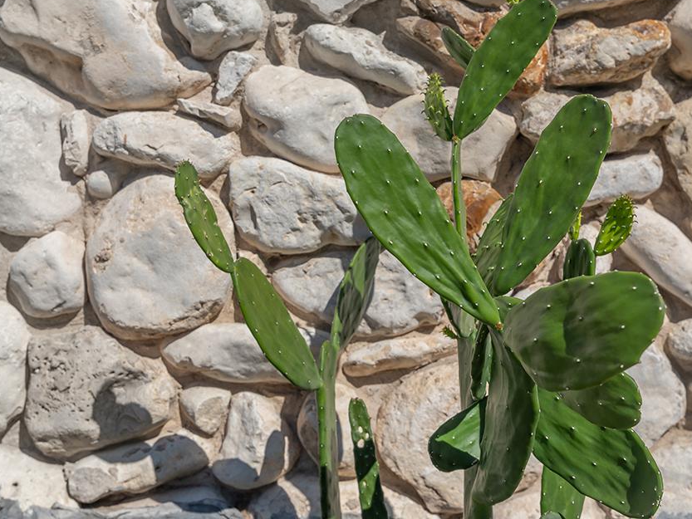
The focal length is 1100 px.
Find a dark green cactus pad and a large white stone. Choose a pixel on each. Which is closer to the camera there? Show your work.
Dark green cactus pad: pixel (408, 214), depth: about 118.1 cm
Large white stone: pixel (93, 40), depth: about 162.3 cm
Compare the depths: 118.1 < 162.3
Answer: dark green cactus pad
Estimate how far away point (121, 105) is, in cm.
164.7
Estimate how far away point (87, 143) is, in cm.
165.6
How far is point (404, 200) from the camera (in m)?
1.18
